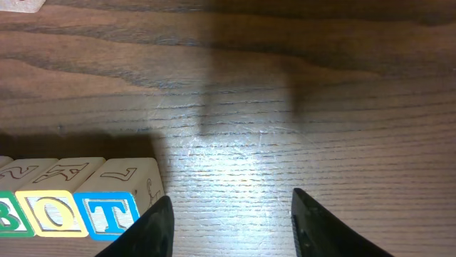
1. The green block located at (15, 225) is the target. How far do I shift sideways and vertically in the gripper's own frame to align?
left 10.8 cm / down 2.3 cm
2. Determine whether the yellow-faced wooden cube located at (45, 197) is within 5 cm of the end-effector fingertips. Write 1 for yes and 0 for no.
0
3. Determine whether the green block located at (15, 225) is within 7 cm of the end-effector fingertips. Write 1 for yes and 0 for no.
0
